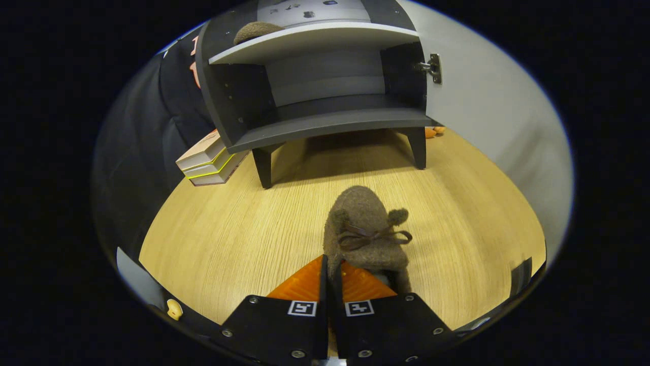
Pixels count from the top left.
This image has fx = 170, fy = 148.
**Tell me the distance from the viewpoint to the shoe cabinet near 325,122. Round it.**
0.22 m

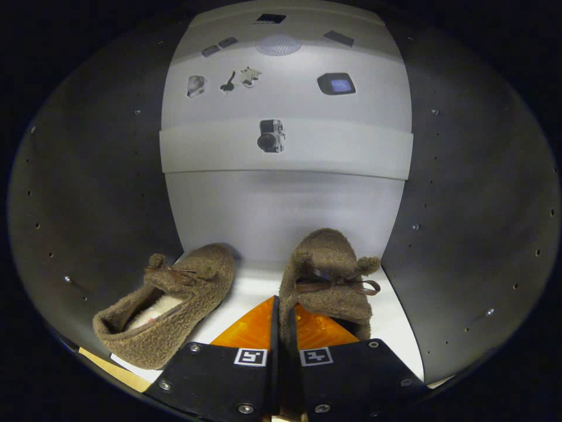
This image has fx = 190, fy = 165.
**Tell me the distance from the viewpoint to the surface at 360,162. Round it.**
0.23 m

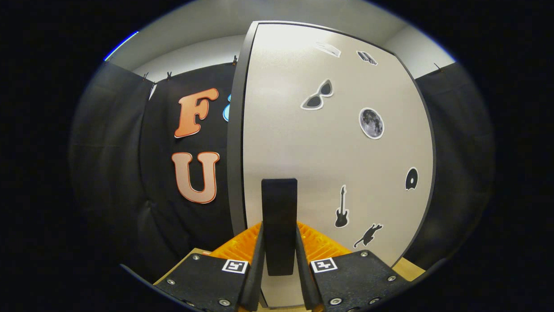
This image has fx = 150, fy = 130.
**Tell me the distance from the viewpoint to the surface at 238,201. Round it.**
0.15 m

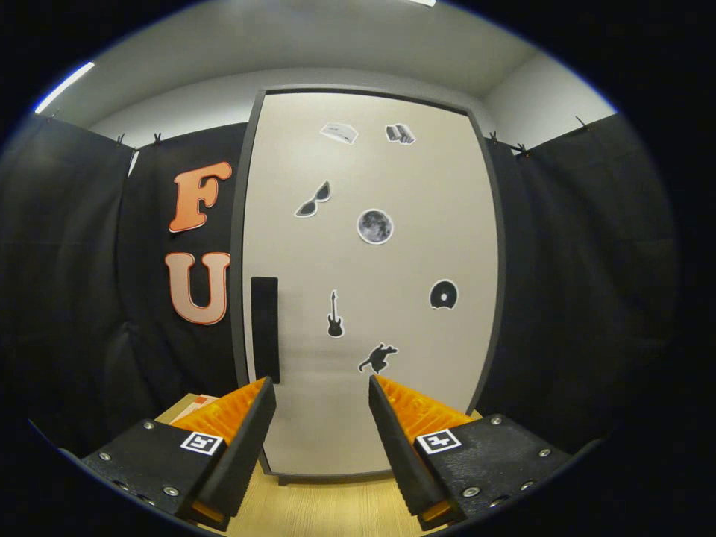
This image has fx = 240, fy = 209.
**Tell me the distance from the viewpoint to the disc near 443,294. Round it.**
0.32 m

